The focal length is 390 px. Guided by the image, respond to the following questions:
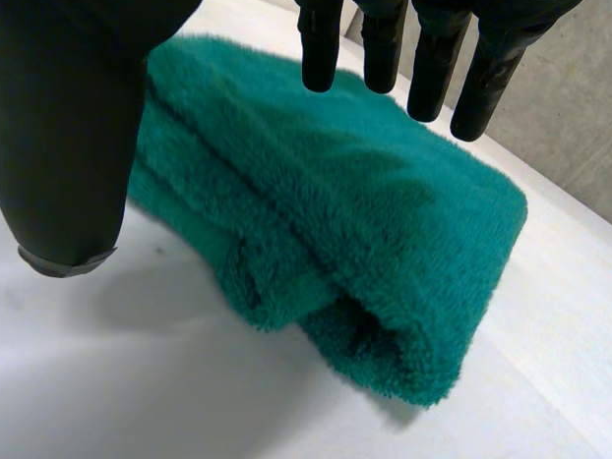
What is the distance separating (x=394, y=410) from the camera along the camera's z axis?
13.8cm

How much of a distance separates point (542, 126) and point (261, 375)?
69.3 centimetres

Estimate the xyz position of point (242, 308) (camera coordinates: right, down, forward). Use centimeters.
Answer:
(-2.3, 2.8, 14.0)

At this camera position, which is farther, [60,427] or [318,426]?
[318,426]

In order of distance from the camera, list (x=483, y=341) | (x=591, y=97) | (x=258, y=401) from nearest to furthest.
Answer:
1. (x=258, y=401)
2. (x=483, y=341)
3. (x=591, y=97)

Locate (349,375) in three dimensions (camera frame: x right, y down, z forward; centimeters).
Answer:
(1.6, 5.3, 14.1)

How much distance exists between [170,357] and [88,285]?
0.04 m

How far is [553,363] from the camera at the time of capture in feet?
0.68

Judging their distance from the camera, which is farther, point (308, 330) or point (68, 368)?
point (308, 330)

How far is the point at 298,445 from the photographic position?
0.379ft

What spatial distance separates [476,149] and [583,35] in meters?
0.27

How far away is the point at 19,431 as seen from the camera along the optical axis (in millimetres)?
94

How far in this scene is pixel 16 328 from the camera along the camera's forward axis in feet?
0.36

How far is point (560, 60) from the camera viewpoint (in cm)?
61.3

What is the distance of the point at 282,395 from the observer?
0.12 metres

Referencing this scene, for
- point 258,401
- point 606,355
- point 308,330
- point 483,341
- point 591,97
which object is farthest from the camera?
point 591,97

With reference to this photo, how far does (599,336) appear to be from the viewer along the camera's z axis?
25.4 cm

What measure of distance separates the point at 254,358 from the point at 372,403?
0.04 metres

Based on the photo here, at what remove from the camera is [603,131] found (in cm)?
58.4

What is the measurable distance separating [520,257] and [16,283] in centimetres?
31.3

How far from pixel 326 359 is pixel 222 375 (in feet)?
0.13

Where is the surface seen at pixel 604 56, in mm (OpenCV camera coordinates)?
(446, -259, 574)
